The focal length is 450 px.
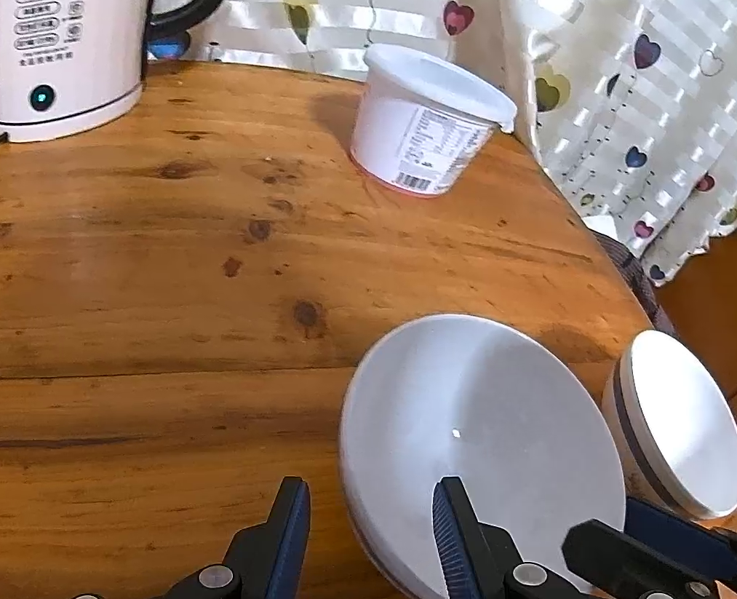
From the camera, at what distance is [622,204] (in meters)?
0.810

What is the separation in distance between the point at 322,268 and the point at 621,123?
0.712m

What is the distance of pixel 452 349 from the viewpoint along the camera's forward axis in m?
0.163

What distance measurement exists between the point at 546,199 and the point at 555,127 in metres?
0.246

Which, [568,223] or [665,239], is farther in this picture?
[665,239]

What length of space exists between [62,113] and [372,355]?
0.965ft

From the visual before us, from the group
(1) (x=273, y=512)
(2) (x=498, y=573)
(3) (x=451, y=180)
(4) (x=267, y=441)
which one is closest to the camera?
(2) (x=498, y=573)

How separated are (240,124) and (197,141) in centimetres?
4.7

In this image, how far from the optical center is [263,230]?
0.254m

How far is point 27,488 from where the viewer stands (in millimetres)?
121

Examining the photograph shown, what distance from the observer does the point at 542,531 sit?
5.47 inches

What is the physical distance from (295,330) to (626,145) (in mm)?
788

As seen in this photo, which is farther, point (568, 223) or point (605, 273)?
point (568, 223)

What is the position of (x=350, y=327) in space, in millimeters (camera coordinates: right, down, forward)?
(-9, 14, 226)

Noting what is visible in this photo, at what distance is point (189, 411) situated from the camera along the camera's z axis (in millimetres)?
168

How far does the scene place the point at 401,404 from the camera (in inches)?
5.87

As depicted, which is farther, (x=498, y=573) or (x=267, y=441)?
(x=267, y=441)

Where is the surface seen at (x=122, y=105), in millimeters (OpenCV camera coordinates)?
(-191, -163, 294)

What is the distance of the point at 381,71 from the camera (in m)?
0.272

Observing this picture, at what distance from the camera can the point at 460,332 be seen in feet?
0.537

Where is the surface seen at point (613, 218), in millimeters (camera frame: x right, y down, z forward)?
(514, -190, 839)

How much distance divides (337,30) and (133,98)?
0.271 metres

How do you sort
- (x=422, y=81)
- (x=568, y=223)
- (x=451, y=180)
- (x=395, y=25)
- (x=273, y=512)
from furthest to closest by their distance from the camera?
1. (x=395, y=25)
2. (x=568, y=223)
3. (x=451, y=180)
4. (x=422, y=81)
5. (x=273, y=512)
